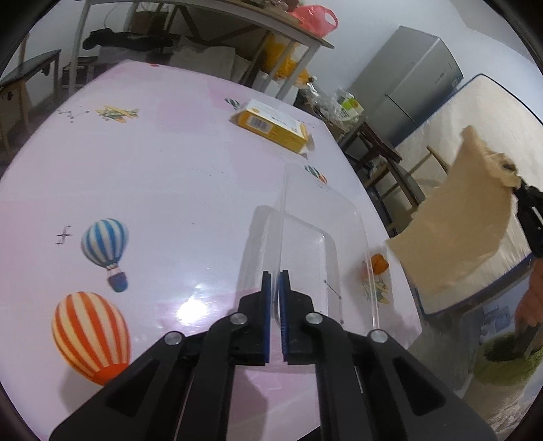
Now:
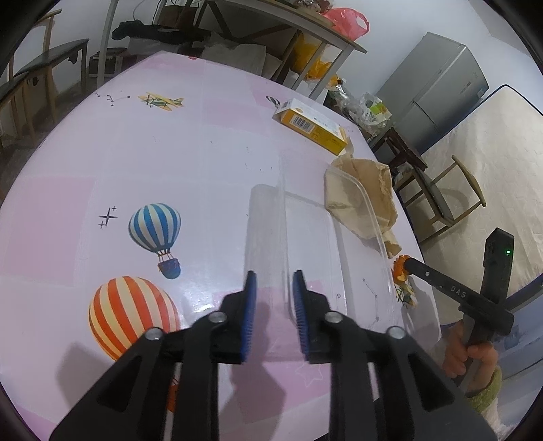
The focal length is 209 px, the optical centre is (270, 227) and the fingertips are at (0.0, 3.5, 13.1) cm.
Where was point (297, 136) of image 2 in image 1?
[254, 137]
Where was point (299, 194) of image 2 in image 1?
[253, 197]
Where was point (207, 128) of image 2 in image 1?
[159, 136]
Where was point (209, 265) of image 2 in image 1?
[159, 275]
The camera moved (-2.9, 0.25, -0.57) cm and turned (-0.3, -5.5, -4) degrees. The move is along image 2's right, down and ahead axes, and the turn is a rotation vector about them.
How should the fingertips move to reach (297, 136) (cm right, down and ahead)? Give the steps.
Same point in image 1: (254, 137)
Lens distortion: too large to triangulate
Estimated depth ≈ 31.3 cm
Right of the camera ≈ 4.2 cm
Down from the camera ≈ -14.7 cm
Offset = (right, down, depth) - fingertips = (4.2, -14.7, 31.3) - (0.0, 3.5, 13.1) = (4.2, -18.2, 18.2) cm
Would the fingertips close on that exact spot? no
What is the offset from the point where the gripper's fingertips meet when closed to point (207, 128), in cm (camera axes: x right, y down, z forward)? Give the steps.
Same point in image 1: (159, 136)
Lens distortion: too large to triangulate
Estimated depth ≈ 22.9 cm
Right of the camera ≈ -7.8 cm
Down from the camera ≈ -12.3 cm
Offset = (right, down, depth) - fingertips = (-7.8, -12.3, 22.9) - (0.0, 3.5, 13.1) = (-7.8, -15.8, 9.8) cm
Would the fingertips close on that exact spot? no
